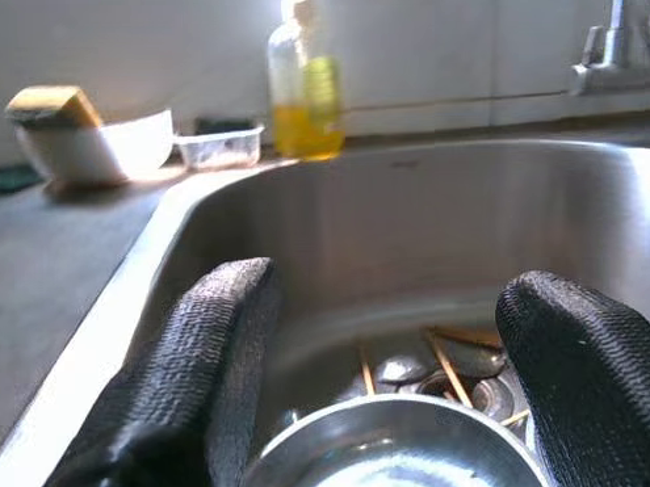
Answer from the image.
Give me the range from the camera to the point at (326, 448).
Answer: approx. 37.2 cm
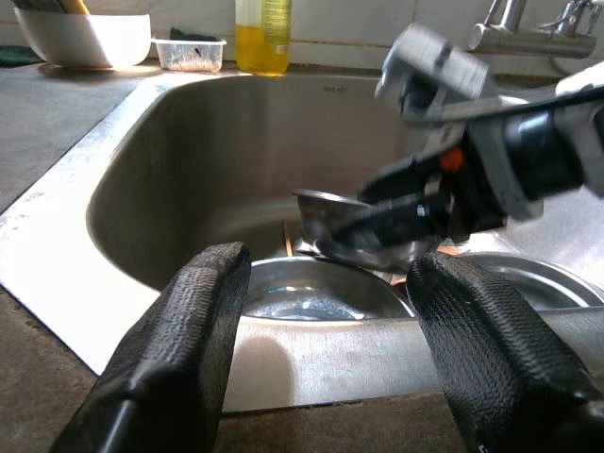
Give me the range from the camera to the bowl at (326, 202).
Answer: approx. 27.2 cm
